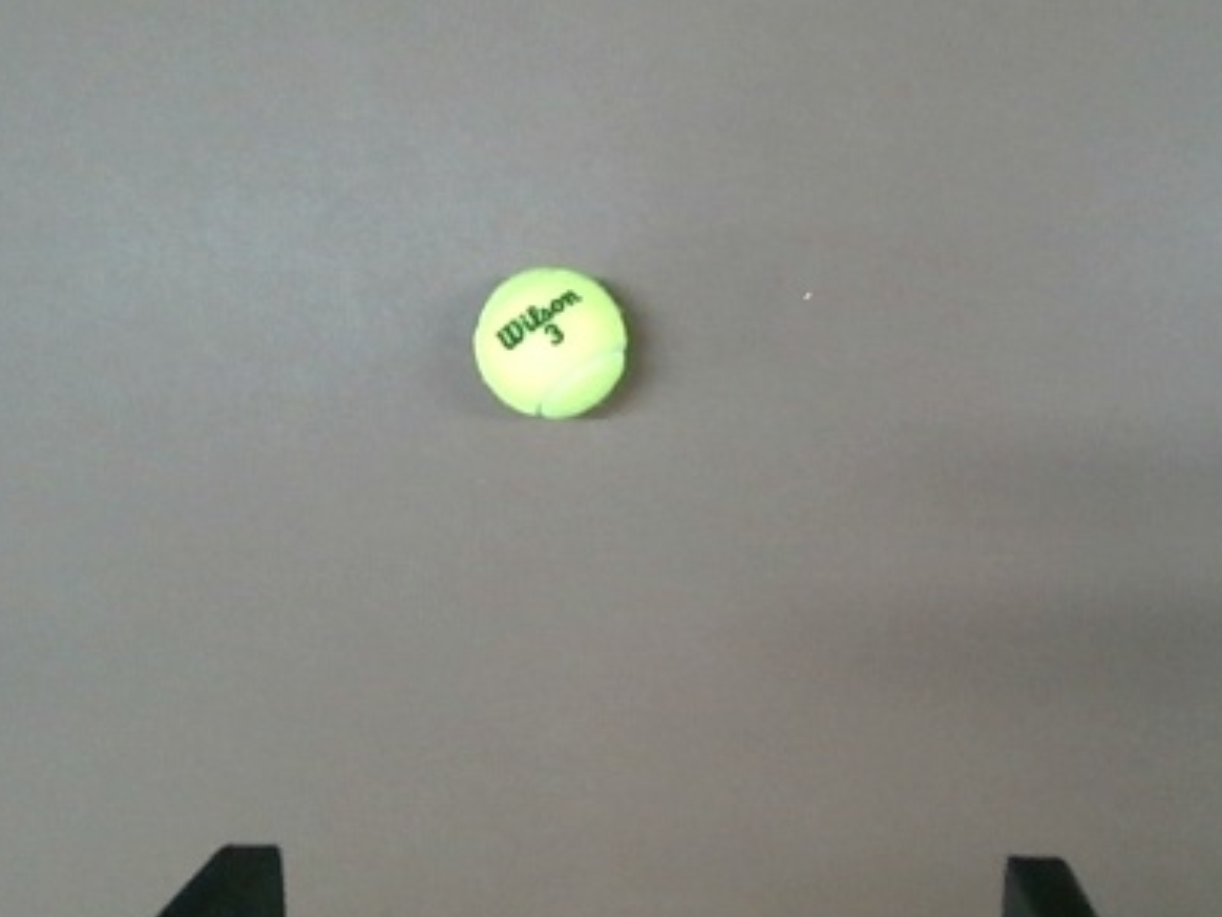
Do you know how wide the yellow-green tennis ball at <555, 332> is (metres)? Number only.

0.066

